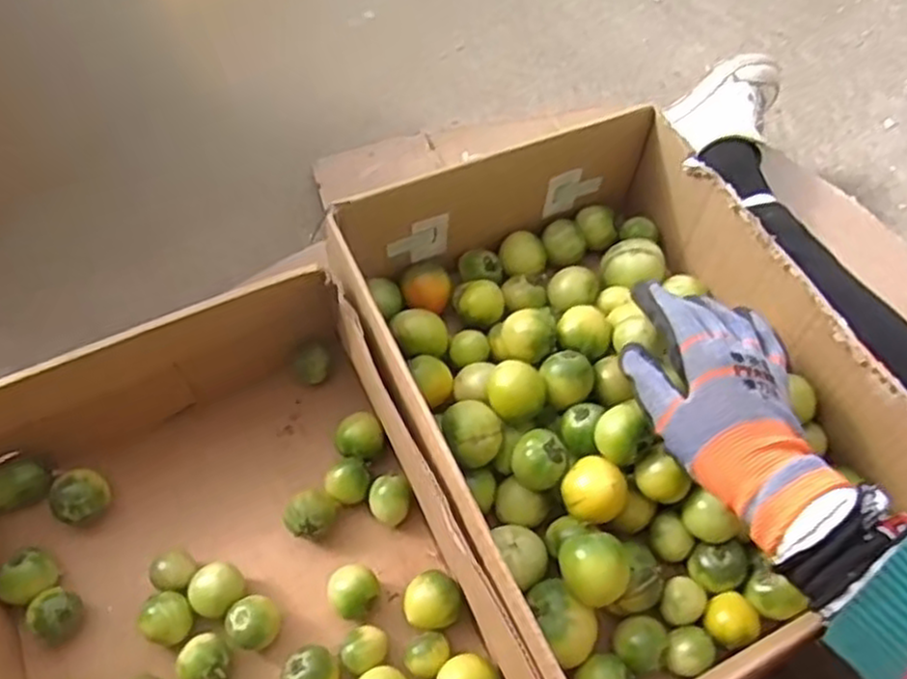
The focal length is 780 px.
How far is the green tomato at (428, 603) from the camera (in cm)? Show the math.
Edges: (432, 569), (432, 630)
True span ≈ 3.8 cm
Span in the image = 630 − 569 = 61 px
Distance from the camera = focal length × true span ÷ span in the image = 780 × 3.8 ÷ 61 = 48.6 cm
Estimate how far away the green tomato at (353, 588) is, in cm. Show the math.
Edges: (354, 563), (354, 620)
True span ≈ 3.6 cm
Span in the image = 620 − 563 = 57 px
Distance from the camera = focal length × true span ÷ span in the image = 780 × 3.6 ÷ 57 = 49.3 cm
